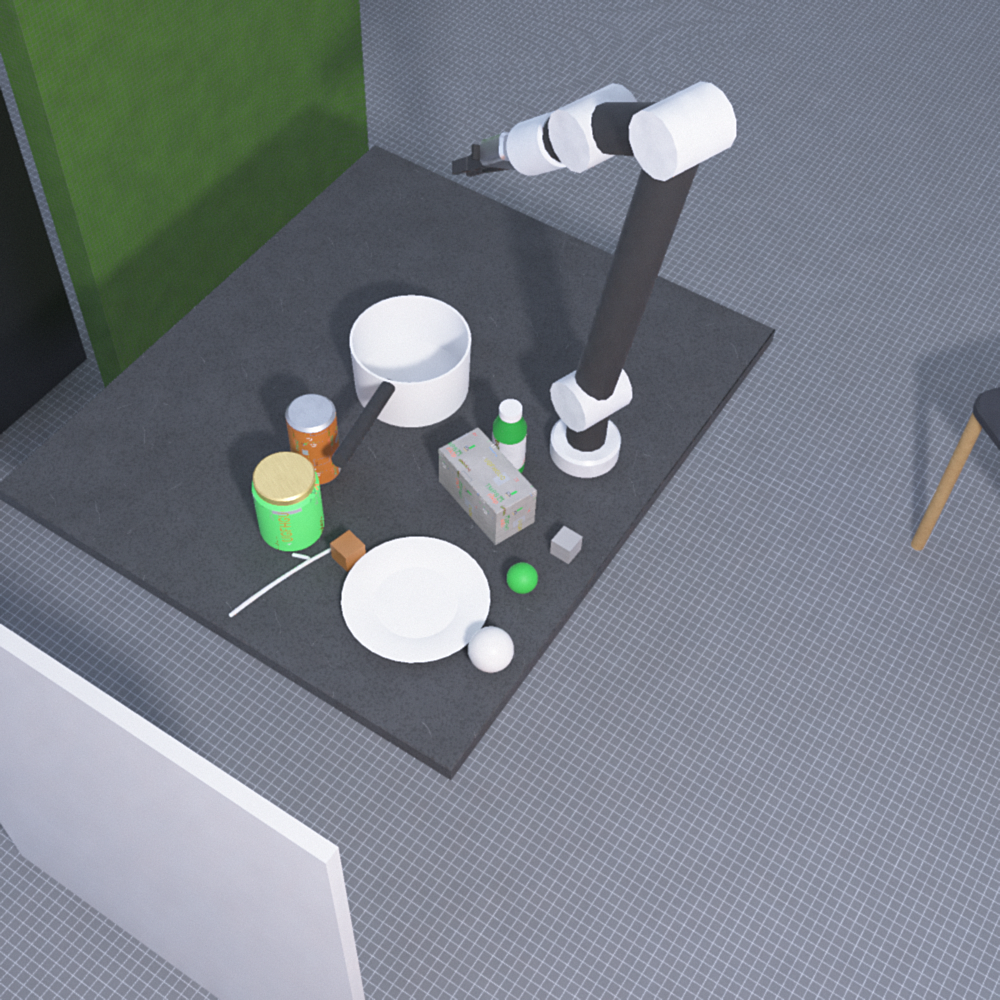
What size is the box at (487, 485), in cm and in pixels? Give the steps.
True size ≈ 15.0 cm
Edge pixels: (450, 443), (524, 527)
Apparent size = √((524 − 450)² + (527 − 443)²) = 112 px
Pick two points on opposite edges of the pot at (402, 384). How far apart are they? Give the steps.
True size ≈ 16.1 cm
Edge pixels: (354, 377), (465, 395)
Apparent size = √((465 − 354)² + (395 − 377)²) = 112 px
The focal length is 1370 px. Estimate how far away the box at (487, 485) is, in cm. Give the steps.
Depth = focal length × true size / apparent size = 1370 × 15.0 / 112 = 183.5 cm
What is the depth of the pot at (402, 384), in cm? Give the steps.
Depth = focal length × true size / apparent size = 1370 × 16.1 / 112 = 196.9 cm
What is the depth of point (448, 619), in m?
1.760
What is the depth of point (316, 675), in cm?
171.1
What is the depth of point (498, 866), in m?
2.445
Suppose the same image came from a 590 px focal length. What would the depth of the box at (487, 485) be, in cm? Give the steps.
Depth = focal length × true size / apparent size = 590 × 15.0 / 112 = 79.0 cm
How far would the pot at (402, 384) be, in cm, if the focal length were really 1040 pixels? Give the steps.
Depth = focal length × true size / apparent size = 1040 × 16.1 / 112 = 149.5 cm
